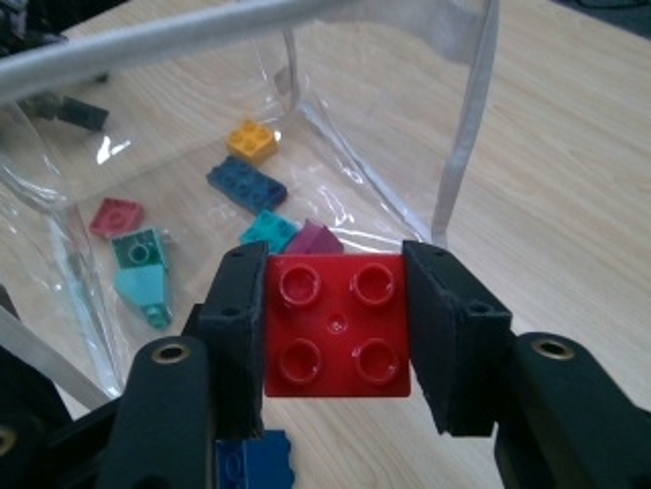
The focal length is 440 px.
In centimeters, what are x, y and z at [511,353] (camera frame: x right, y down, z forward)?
(3.0, 1.7, 7.3)

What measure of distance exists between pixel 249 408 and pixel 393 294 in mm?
39

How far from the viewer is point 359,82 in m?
0.433

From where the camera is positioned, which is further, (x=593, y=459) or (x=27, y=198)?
(x=27, y=198)

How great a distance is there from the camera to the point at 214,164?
0.378 metres

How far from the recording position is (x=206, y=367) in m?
0.064

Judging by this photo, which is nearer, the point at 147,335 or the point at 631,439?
the point at 631,439

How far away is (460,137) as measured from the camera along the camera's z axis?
23.6 centimetres

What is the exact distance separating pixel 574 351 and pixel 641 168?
37.4 centimetres

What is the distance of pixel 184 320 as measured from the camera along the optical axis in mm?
299

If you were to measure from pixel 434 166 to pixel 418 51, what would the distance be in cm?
15.7

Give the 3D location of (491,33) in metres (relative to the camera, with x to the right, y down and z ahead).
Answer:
(0.072, -0.092, 0.198)

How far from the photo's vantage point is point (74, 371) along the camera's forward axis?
0.197m

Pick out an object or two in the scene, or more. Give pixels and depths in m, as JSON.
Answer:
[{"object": "red brick", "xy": [334, 327], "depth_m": 0.097}]

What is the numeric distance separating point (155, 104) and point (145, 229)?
0.592ft

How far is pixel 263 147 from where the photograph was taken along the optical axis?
36.5cm

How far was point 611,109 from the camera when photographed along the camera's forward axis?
0.406m

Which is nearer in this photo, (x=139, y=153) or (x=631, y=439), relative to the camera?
(x=631, y=439)
